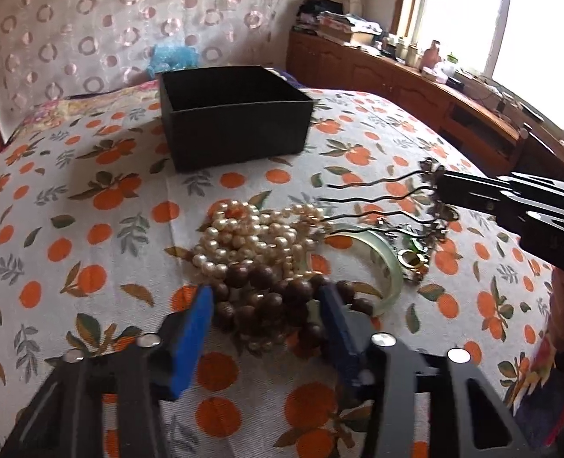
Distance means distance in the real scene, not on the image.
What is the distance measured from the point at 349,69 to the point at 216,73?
159.5cm

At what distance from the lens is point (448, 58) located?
113.1 centimetres

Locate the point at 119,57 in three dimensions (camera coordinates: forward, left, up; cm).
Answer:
(134.2, 114.8, 122.8)

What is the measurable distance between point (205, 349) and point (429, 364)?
0.340 ft

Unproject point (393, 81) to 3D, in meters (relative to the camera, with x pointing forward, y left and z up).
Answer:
(1.253, -0.648, 0.831)

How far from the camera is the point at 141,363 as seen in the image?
6.0 centimetres

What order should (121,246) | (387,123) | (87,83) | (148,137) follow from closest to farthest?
1. (121,246)
2. (148,137)
3. (387,123)
4. (87,83)

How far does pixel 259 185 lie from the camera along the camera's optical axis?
215 millimetres

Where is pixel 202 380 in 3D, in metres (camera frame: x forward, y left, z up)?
(0.111, 0.038, -0.075)

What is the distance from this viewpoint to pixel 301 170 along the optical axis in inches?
9.40

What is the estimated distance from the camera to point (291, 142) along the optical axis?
0.793 feet

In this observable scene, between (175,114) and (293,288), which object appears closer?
(293,288)

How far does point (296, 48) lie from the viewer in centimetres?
184.4

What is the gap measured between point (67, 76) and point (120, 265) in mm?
2076

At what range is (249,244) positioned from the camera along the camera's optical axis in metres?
0.157

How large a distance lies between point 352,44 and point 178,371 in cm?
193.1

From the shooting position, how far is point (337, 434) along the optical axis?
10.1cm

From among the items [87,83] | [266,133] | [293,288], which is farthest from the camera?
[87,83]

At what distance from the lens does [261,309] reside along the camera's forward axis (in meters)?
0.126

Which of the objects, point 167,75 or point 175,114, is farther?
point 167,75

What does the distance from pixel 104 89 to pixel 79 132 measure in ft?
6.033

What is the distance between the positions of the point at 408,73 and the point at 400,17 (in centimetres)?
73.2

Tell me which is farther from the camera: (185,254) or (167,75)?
(167,75)
